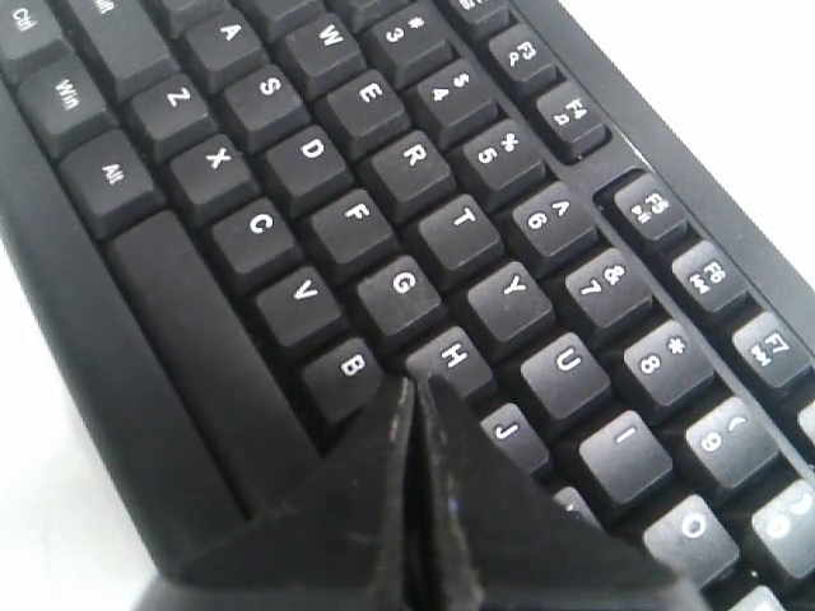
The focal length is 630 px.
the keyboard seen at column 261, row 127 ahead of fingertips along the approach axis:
4.7 cm
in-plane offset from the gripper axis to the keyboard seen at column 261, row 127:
left by 3.4 cm, up by 5.6 cm
